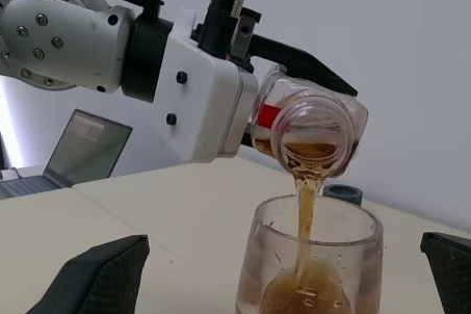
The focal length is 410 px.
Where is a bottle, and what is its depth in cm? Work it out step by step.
Position in the image: (309, 126)
Endpoints: (254, 108), (355, 149)
Size in the image = √((355 - 254)² + (149 - 108)²) = 109 px
True size ≈ 5.2 cm
Depth = focal length · true size / size in the image = 410 · 5.2 / 109 = 19.6 cm
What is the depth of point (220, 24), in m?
0.185
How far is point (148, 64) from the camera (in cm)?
22.1
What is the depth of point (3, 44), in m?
0.217
